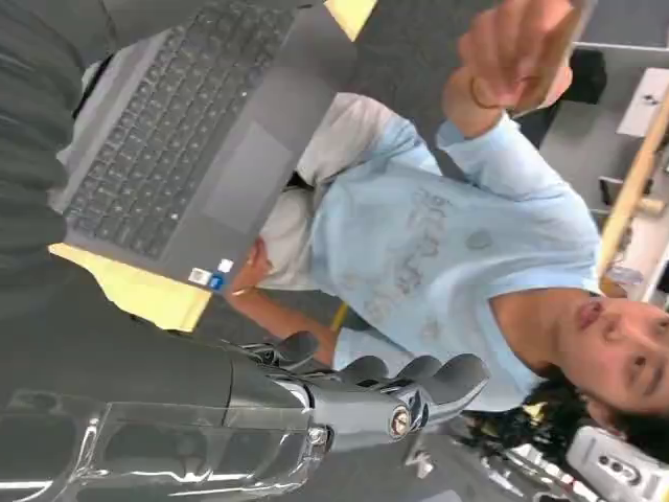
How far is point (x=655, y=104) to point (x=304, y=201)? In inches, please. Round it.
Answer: approx. 83 inches
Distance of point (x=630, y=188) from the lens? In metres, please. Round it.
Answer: approx. 2.12 metres
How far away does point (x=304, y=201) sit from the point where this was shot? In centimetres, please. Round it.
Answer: approx. 89 centimetres
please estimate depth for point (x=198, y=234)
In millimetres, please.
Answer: approx. 525 millimetres
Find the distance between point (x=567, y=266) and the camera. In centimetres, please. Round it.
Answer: approx. 67 centimetres
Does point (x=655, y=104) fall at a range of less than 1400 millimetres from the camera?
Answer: no
